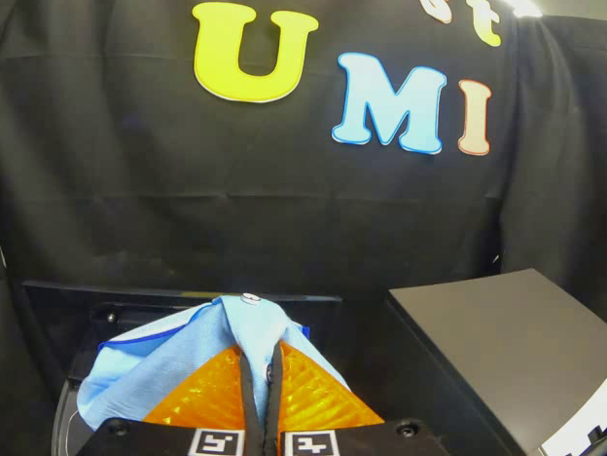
shallower of the point at [336, 27] and the point at [296, 288]: The point at [336, 27]
est. distance the point at [299, 306] to the point at [518, 187]: 1.132 meters
nearer the camera, the point at [168, 408] or the point at [299, 306]: The point at [168, 408]
dist the point at [168, 408] to the point at [250, 24]: 0.850 meters
the point at [250, 24] distance from lens: 0.629 meters
measured depth of the point at [518, 187]: 1.038 meters
camera-to-point at [349, 320] distance: 1.087 meters
